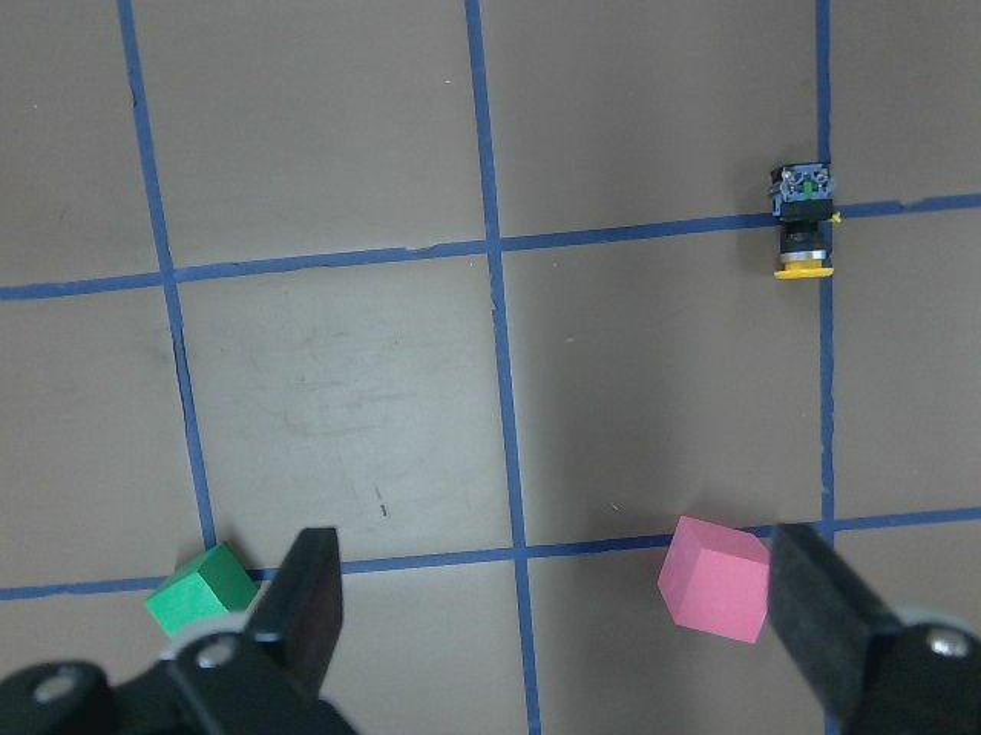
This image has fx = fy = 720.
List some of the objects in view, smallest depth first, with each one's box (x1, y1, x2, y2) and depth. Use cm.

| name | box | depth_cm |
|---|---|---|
| small toy robot | [769, 162, 840, 280] | 48.2 |
| pink cube | [658, 516, 769, 643] | 49.2 |
| green cube | [146, 544, 258, 637] | 51.6 |

